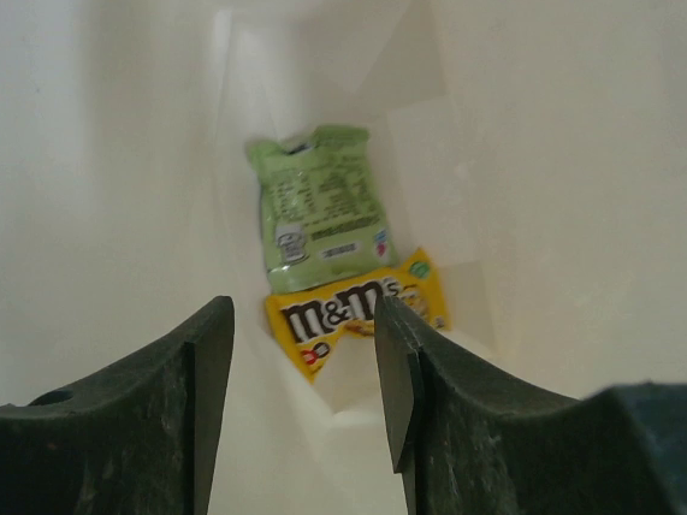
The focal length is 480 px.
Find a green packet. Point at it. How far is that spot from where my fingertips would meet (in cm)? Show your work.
Where the fingertips would meet: pixel (304, 303), depth ≈ 14.9 cm
Green packet: pixel (325, 225), depth ≈ 32.9 cm
Ahead = object depth - fingertip depth = 32.9 - 14.9 = 18.0 cm
Right of the fingertips ≈ 0.6 cm
Down from the fingertips ≈ -3.2 cm
Straight-line distance = √(ahead² + right² + down²) = √(18.0² + 0.6² + (-3.2)²) = 18.3 cm
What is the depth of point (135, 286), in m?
0.259
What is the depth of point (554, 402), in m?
0.067
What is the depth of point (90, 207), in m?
0.246
